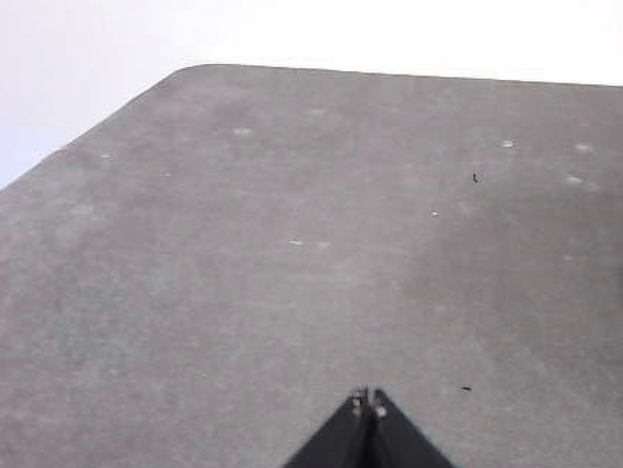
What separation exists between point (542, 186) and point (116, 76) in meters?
0.527

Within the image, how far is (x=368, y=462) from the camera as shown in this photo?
0.109 meters

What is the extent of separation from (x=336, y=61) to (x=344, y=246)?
404 mm

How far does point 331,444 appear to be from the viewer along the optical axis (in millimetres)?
102

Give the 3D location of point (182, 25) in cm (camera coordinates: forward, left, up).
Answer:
(77.5, 14.3, 23.3)

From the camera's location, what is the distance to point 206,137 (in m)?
0.591

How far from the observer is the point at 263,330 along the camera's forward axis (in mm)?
343

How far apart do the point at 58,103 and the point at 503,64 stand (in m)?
0.520

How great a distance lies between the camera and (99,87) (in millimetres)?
810

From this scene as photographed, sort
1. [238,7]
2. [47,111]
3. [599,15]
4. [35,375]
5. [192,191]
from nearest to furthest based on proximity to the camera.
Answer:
[35,375] < [192,191] < [599,15] < [238,7] < [47,111]

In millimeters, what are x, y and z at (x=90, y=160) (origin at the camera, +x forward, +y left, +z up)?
(549, 174, 57)

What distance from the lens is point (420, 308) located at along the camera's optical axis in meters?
0.356

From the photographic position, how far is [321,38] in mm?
757

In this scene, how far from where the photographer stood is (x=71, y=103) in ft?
2.700

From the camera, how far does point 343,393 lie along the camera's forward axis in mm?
300

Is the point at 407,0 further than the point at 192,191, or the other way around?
the point at 407,0

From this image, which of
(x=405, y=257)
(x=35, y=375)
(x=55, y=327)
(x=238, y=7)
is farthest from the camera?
(x=238, y=7)

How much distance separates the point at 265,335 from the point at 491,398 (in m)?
0.119

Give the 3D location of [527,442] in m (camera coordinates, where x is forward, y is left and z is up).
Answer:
(0.269, -0.092, -0.088)

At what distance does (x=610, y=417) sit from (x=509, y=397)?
0.045 m

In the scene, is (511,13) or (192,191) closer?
(192,191)

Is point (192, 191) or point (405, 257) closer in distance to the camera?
point (405, 257)

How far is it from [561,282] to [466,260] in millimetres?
57
